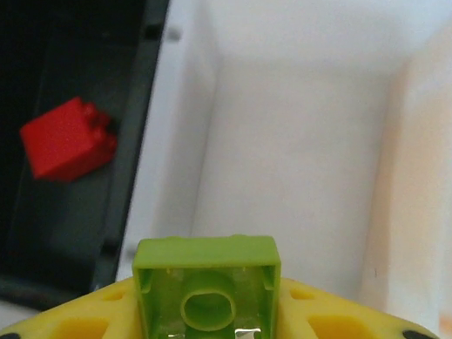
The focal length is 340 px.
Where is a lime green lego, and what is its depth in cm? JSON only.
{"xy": [205, 290], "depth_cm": 7.1}
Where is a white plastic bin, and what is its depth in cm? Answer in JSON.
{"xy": [316, 110], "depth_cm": 19.9}
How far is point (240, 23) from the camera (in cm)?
16.6
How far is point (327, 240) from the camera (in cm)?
19.3
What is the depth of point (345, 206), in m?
0.192
